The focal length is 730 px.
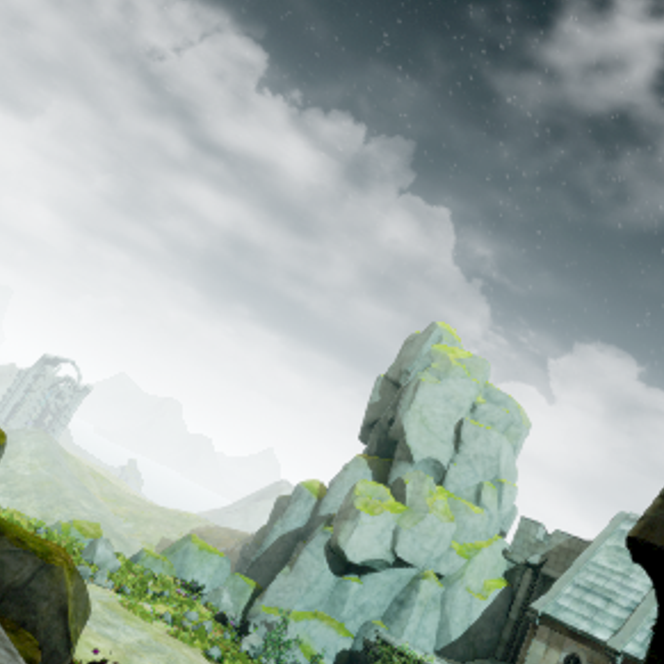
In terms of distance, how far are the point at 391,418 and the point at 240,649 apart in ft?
56.0

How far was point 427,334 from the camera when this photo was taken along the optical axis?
170 ft

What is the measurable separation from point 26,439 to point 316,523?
45.7 metres

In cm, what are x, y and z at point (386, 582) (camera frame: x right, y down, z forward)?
(308, 1233, 3731)

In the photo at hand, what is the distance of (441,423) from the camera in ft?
139

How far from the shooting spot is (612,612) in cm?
3052

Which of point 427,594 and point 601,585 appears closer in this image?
point 601,585

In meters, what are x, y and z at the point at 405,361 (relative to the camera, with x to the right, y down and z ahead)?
(5.57, 2.05, 51.60)

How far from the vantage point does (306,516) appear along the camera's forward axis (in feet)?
144

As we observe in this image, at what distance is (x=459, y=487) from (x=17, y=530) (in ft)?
93.6

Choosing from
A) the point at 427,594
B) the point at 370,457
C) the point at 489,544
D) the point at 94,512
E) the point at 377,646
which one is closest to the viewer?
the point at 377,646

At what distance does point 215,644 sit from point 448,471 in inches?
645

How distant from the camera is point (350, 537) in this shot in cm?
3660

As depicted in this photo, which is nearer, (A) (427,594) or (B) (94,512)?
(A) (427,594)

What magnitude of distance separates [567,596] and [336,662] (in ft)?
37.0

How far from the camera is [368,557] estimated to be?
3667 centimetres

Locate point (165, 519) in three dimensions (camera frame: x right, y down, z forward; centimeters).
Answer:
(-1609, 1884, 7957)

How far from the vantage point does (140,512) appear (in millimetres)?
80119

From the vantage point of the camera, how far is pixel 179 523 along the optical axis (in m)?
79.0

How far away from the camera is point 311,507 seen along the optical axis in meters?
44.2

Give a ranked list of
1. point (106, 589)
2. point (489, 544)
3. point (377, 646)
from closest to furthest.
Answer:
1. point (106, 589)
2. point (377, 646)
3. point (489, 544)

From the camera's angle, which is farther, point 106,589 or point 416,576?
point 416,576

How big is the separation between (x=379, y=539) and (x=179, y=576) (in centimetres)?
991
